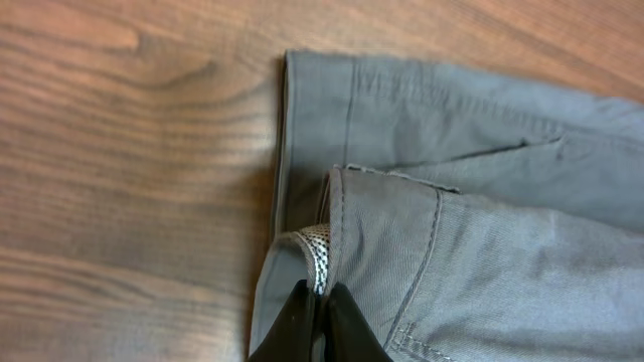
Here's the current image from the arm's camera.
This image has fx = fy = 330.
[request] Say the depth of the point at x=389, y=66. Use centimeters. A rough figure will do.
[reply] 20 cm
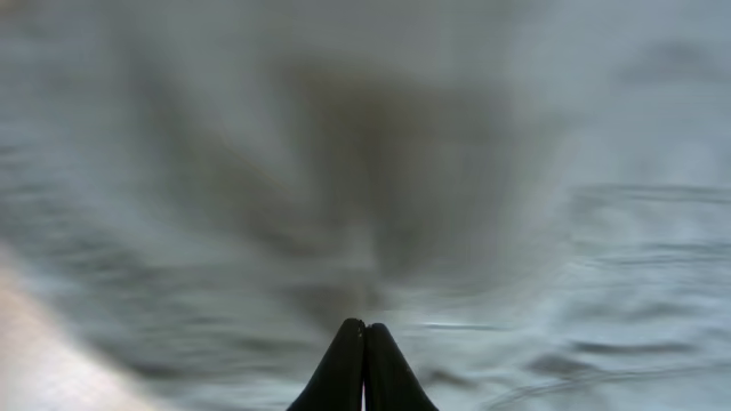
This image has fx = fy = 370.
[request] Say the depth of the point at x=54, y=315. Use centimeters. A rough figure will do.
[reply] 20 cm
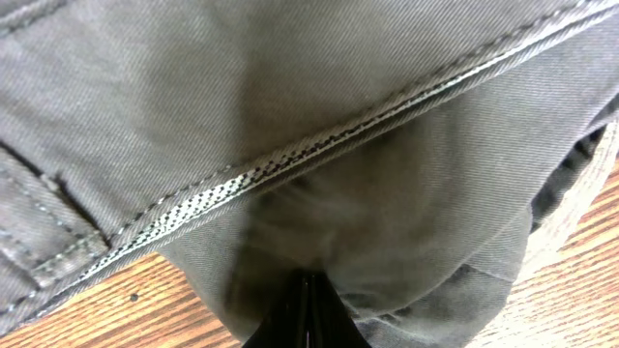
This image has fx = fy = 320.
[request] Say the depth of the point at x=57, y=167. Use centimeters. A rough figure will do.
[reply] 8 cm
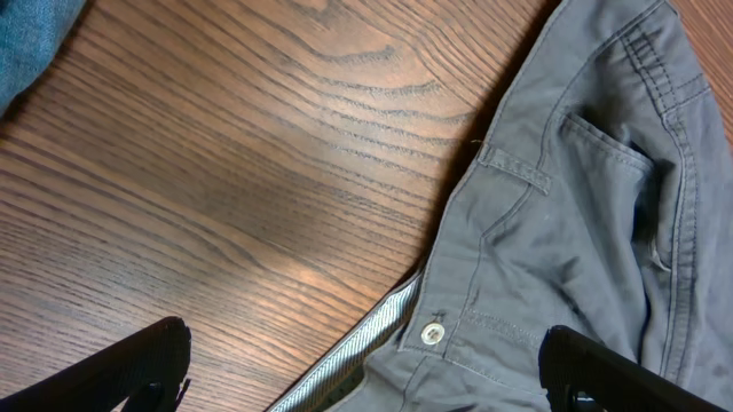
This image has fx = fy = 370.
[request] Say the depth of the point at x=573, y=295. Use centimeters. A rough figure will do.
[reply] 26 cm
